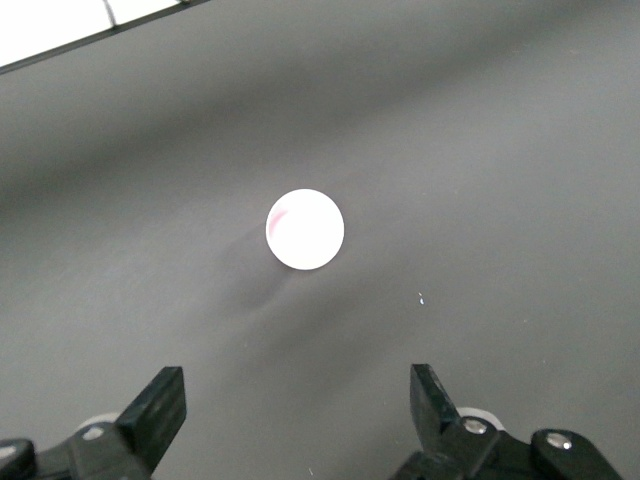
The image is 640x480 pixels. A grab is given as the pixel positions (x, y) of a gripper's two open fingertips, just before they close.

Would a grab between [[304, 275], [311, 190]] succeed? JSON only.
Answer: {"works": true}

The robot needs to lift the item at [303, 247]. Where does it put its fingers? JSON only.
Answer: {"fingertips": [[286, 189], [310, 273]]}

